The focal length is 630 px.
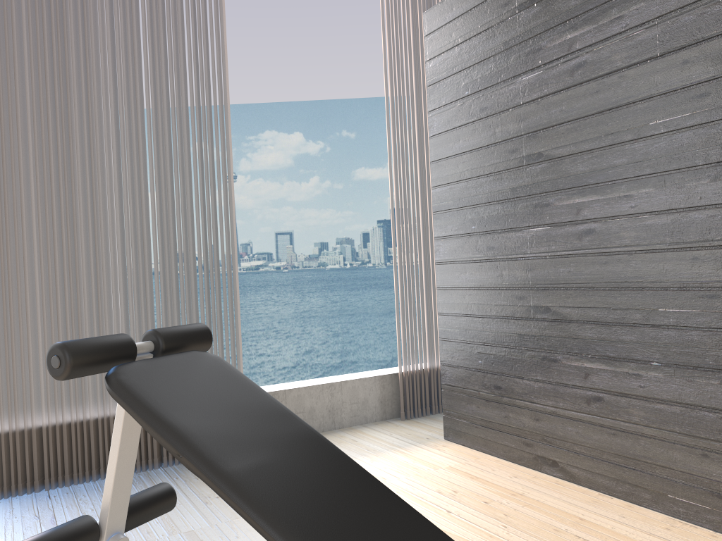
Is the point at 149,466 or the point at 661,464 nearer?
the point at 661,464

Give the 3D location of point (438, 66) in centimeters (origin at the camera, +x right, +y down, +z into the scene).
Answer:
(38, -99, 304)

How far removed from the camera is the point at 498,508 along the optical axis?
2219mm

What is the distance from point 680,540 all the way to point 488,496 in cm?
66

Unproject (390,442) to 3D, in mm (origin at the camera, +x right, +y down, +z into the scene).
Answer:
(150, 861, 3136)

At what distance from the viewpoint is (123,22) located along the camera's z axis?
286cm

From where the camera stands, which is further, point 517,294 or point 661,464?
point 517,294

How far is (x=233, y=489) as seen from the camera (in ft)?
3.76

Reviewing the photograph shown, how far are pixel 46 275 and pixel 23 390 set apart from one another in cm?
49

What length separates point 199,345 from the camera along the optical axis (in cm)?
162

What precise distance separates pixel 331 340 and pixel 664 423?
100ft

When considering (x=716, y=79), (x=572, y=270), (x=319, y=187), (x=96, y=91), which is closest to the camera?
(x=716, y=79)

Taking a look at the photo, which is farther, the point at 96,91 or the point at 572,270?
the point at 96,91

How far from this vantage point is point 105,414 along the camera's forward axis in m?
2.78

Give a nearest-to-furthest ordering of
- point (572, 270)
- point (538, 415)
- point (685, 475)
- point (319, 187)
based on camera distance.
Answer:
point (685, 475) < point (572, 270) < point (538, 415) < point (319, 187)

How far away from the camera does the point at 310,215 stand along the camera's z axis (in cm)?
3233

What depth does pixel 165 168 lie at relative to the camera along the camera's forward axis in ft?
9.73

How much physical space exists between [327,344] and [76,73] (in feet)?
98.2

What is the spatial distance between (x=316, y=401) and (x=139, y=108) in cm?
173

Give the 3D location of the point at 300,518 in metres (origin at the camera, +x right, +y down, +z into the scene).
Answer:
(-0.11, 0.45, 1.15)

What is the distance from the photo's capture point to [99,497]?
8.31 feet

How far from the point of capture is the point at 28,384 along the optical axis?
265 centimetres

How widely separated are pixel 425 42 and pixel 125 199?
5.38 feet
